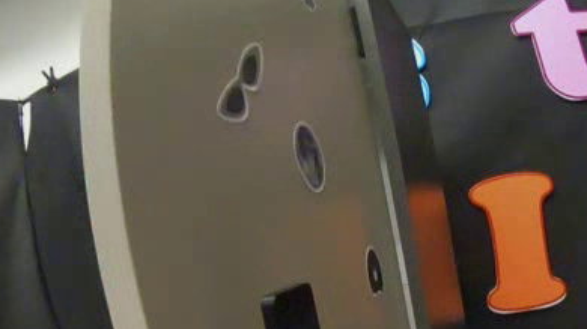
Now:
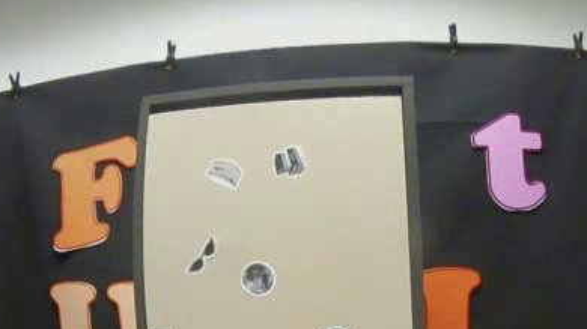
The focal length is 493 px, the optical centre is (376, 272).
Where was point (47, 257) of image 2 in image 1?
hidden
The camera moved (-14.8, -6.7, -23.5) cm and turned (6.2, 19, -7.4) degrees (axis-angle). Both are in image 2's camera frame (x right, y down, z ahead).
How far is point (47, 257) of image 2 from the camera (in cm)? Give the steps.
Match in image 1: hidden, so can't triangulate
Depth ~ 107.2 cm
